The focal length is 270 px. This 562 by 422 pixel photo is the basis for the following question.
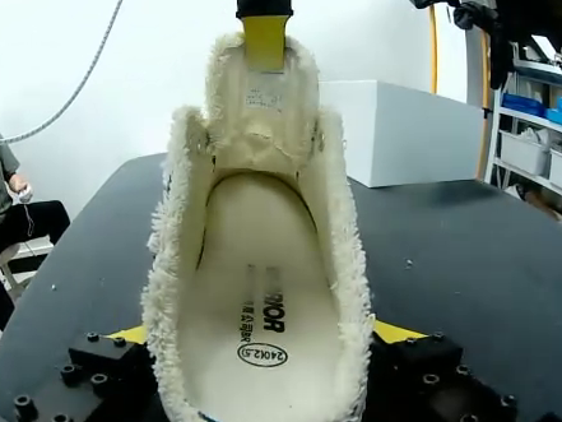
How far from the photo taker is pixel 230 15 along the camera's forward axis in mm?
1193

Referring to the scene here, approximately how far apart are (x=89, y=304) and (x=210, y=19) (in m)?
1.549

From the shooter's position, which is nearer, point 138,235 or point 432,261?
point 432,261

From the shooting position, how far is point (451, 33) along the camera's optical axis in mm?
1487

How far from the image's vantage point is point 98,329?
0.119 metres

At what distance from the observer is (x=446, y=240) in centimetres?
21.9

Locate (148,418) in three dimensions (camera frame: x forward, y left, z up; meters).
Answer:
(0.074, 0.052, -0.082)

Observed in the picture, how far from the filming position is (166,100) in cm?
129.0

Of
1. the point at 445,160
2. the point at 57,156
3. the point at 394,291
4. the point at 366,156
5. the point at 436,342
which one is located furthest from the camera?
the point at 57,156

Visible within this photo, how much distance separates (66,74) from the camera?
101.3cm

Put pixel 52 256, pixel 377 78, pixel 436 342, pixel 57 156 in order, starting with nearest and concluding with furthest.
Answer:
1. pixel 436 342
2. pixel 52 256
3. pixel 57 156
4. pixel 377 78

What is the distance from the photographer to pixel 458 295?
0.489 feet

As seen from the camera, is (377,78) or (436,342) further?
(377,78)

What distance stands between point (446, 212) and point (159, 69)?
1.478m

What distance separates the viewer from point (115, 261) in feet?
0.600

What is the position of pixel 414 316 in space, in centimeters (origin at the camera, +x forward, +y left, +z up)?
(13.6, -8.0, -6.1)

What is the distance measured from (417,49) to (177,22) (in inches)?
63.20

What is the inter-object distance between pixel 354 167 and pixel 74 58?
161.7 cm

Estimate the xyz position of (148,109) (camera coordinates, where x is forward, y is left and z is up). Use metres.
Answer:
(1.278, 0.718, 0.573)

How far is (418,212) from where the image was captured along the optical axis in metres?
0.276

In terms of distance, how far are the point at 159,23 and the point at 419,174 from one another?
4.889ft

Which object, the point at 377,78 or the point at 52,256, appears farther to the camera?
the point at 377,78

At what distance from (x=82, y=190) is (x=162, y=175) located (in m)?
1.357
